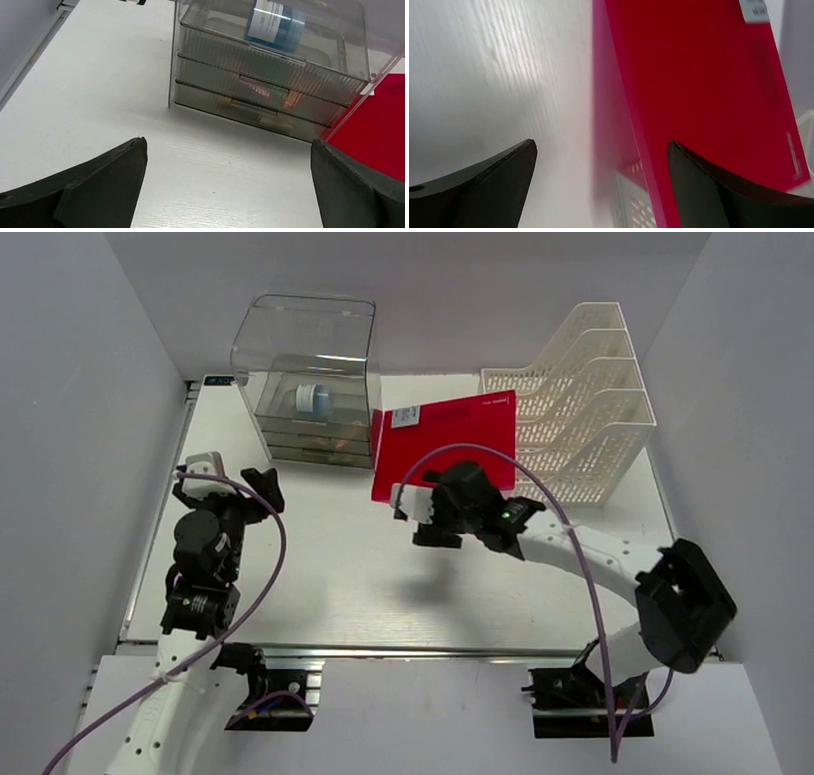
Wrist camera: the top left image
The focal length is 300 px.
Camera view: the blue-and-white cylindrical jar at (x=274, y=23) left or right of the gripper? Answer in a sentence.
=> The side of the gripper that the blue-and-white cylindrical jar at (x=274, y=23) is on is the right.
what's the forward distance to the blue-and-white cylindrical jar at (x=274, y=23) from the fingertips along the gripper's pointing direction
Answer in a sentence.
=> Depth-wise, along the approach, the blue-and-white cylindrical jar at (x=274, y=23) lies in front of the fingers by 9.8 in.
